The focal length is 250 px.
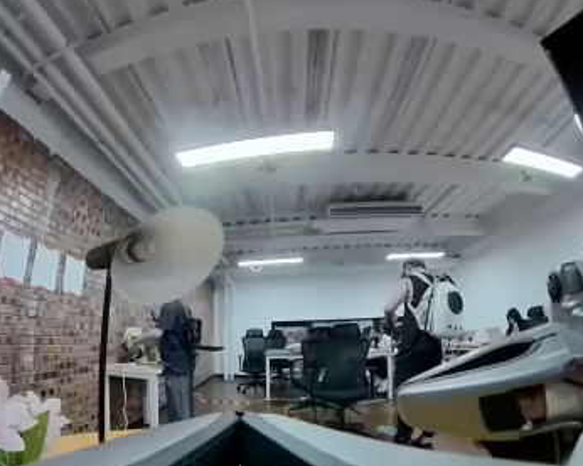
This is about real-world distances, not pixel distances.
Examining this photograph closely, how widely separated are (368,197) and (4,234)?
4.05m

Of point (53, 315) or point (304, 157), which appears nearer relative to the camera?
point (53, 315)

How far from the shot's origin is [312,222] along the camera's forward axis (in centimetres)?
377.4

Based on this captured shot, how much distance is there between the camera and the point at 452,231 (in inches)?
174.32

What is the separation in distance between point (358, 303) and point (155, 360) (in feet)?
12.95

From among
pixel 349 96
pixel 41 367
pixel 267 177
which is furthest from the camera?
pixel 267 177

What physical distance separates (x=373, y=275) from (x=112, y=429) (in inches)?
196.09

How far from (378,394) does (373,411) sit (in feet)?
2.54

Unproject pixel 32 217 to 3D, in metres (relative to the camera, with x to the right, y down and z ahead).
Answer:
(-1.625, -0.192, 1.133)

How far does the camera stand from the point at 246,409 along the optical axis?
9.192ft

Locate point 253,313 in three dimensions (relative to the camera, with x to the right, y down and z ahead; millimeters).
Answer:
(-729, 1609, 4846)

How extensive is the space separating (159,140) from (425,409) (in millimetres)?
2812

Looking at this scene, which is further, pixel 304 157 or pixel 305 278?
pixel 305 278

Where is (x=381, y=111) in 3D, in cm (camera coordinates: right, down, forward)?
(86.4, -114.6, 238.9)

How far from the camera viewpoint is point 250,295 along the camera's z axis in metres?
4.95

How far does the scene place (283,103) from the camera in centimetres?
221.5

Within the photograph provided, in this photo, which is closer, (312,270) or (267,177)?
(267,177)

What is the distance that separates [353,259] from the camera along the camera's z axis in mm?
5097

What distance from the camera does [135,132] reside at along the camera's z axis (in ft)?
7.03

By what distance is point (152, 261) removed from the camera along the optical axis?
323 millimetres

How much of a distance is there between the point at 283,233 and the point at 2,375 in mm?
3812

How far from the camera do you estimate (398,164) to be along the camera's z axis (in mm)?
2892

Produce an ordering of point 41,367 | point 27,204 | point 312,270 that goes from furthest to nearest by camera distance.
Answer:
point 312,270 > point 27,204 > point 41,367
